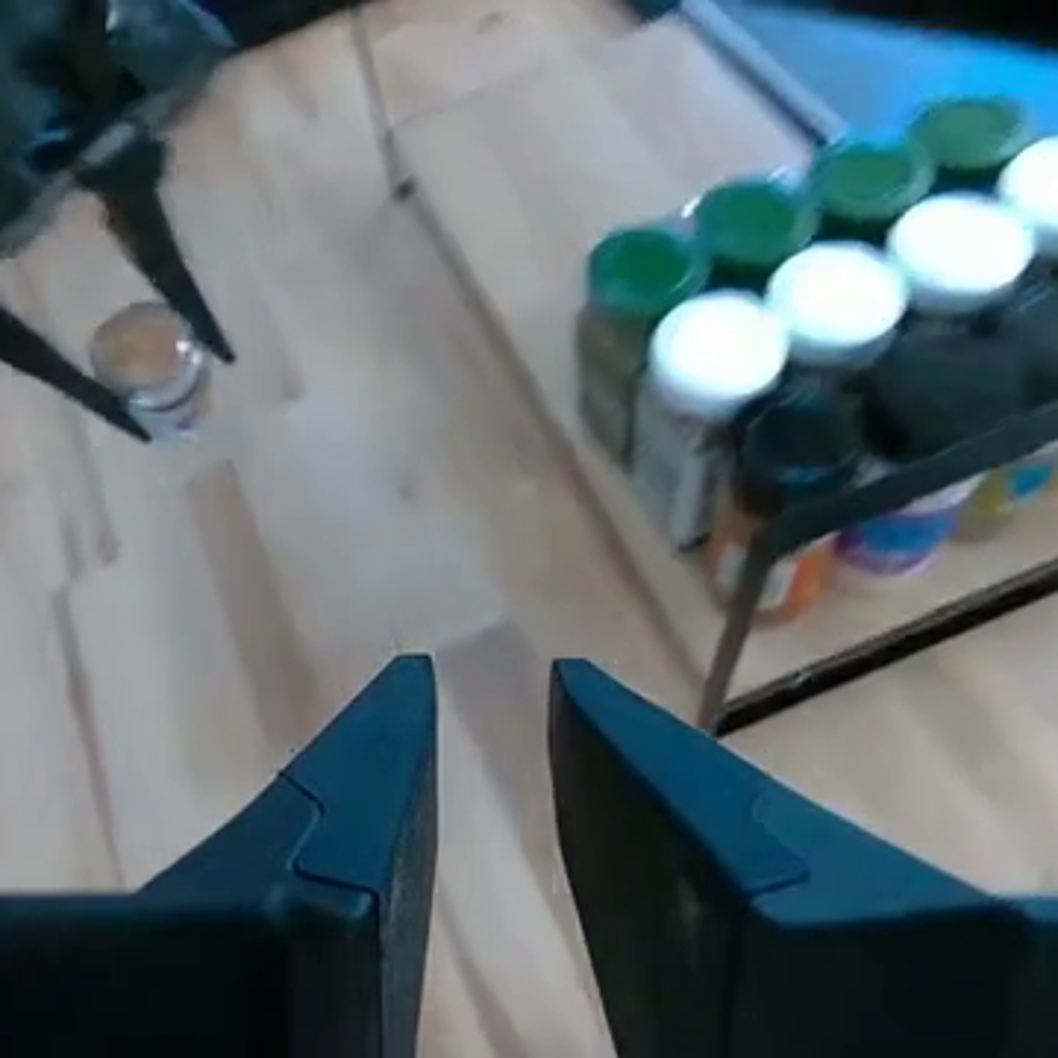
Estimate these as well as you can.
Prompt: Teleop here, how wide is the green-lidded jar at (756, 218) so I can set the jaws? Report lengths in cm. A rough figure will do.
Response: 4 centimeters.

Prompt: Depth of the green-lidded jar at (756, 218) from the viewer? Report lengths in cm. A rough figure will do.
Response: 36 centimeters.

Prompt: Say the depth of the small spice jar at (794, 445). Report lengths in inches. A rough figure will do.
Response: 12 inches.

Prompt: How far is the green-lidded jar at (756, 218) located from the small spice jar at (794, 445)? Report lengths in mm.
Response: 101 millimeters.

